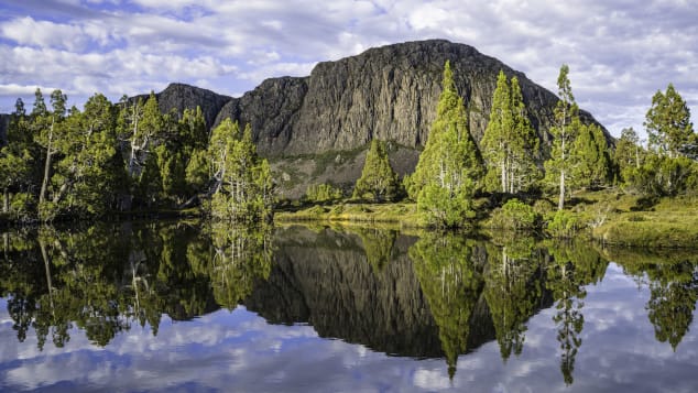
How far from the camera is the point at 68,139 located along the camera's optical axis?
5597 cm

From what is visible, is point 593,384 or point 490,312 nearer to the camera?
point 593,384

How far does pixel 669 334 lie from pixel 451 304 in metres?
6.23

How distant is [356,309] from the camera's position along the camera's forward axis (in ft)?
60.9

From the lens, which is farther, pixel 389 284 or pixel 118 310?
pixel 389 284

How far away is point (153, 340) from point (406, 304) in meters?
8.33

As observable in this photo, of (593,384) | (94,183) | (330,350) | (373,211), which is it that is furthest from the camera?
(373,211)

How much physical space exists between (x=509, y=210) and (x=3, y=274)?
35.2 meters

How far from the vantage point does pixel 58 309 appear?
55.2ft

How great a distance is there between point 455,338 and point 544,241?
82.7 ft

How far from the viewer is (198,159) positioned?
76.6m

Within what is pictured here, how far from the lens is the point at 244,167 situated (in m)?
68.2

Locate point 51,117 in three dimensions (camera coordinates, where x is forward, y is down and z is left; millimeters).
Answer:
(55125, -7960, 29904)

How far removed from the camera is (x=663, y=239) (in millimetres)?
33219

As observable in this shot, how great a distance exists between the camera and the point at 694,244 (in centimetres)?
3244

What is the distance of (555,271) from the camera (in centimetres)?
2411

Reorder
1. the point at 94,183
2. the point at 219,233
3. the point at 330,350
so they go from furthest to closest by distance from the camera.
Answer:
the point at 94,183 > the point at 219,233 > the point at 330,350

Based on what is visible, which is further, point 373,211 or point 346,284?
point 373,211

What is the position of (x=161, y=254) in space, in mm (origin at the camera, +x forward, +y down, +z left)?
(30469, 3238, 10418)

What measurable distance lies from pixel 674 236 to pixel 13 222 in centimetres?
5687

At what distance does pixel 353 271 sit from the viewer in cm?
2717

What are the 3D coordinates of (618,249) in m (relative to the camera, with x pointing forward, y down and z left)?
(33.03, 3.18, -16.20)

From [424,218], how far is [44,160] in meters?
40.4
